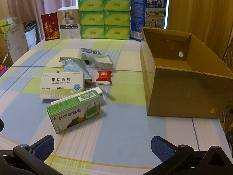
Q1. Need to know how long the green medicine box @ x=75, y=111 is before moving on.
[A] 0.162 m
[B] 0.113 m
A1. B

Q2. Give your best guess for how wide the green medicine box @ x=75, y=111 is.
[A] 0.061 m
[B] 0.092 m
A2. A

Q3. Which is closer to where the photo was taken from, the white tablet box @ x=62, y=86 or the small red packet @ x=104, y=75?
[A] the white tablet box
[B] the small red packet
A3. A

